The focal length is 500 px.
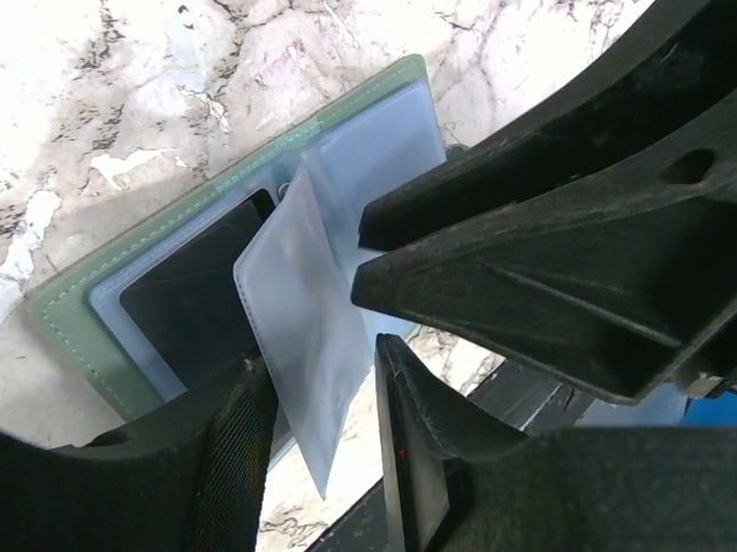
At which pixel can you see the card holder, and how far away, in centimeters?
(80, 328), 12.3 centimeters

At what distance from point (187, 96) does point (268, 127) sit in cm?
2.8

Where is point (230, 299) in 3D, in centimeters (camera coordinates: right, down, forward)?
(-4.2, 0.7, 15.0)

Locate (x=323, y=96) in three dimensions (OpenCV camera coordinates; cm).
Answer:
(-1.6, -6.1, 17.0)

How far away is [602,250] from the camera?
0.389 feet

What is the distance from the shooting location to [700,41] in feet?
0.390

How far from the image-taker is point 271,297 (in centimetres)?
12.4

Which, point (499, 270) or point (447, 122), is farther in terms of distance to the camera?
point (447, 122)

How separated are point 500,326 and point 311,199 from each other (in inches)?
2.70

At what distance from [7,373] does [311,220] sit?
89 mm

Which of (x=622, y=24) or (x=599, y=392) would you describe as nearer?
(x=599, y=392)

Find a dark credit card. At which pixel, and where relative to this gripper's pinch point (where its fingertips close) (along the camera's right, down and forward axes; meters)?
(187,304), offset (-0.039, -0.012, -0.009)

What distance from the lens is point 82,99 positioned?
11.8cm

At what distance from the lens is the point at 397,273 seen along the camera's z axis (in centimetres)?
12.9

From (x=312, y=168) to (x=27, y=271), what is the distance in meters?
0.085

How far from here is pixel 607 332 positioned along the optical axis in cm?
13.5

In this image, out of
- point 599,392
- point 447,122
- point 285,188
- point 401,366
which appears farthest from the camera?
point 447,122

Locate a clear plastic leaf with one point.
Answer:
(303, 299)

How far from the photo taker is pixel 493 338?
137 millimetres

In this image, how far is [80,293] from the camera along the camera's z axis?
0.121 metres
